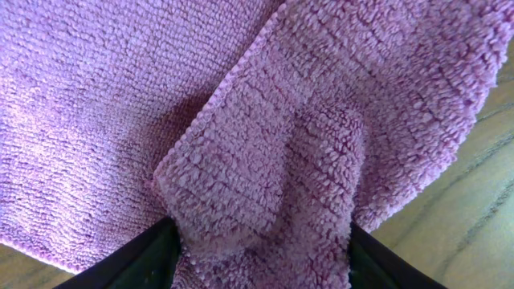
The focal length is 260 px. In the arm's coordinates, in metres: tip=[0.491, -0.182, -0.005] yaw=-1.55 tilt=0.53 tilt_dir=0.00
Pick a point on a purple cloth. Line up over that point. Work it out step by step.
Purple cloth: pixel (332, 87)
Going straight down, the gripper lands at: (254, 239)
Gap right in the picture ≈ 0.025 m
Gap up in the picture ≈ 0.052 m
Picture right, in the arm's axes = (cos(yaw), sin(yaw)) = (cos(-1.55), sin(-1.55)) = (0.021, -1.000)
Picture up, in the arm's axes = (-sin(yaw), cos(yaw)) = (1.000, 0.021)
Move = gap right × picture right + gap up × picture up = 0.025 × (0.021, -1.000) + 0.052 × (1.000, 0.021) = (0.053, -0.024) m
Target = tip + move = (0.491, -0.182) + (0.053, -0.024) = (0.544, -0.206) m
Distance to move = √(0.053² + (-0.024)²) = 0.058 m
Lined up already (within 0.02 m)? 0.058 ≥ 0.02, so no
